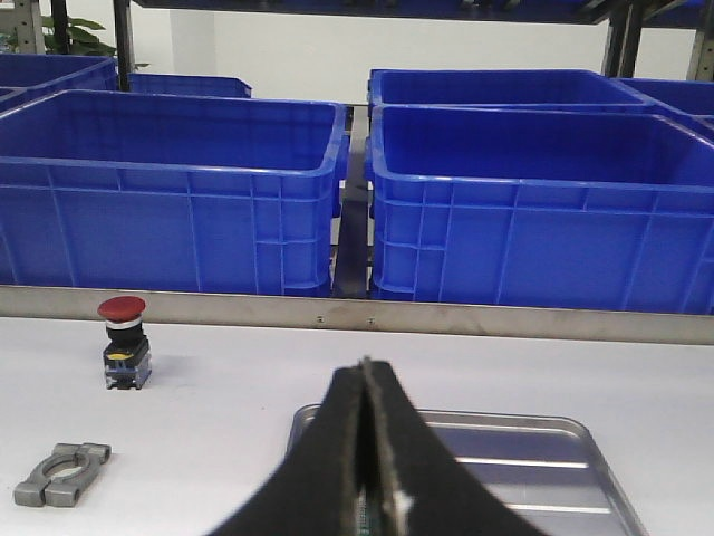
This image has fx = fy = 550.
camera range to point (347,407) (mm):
93
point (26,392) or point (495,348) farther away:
point (495,348)
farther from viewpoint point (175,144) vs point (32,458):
point (175,144)
